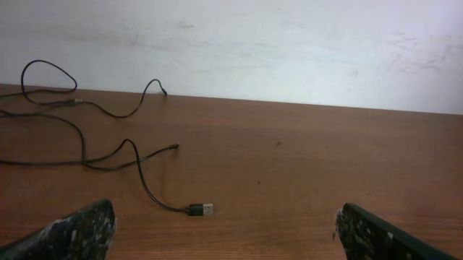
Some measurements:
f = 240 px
- What's the fingertip-to-target distance if the target is the small plug @ x=198, y=209? Tell me briefly.
- The distance from the fingertips to the small plug @ x=198, y=209 is 21.7 cm.
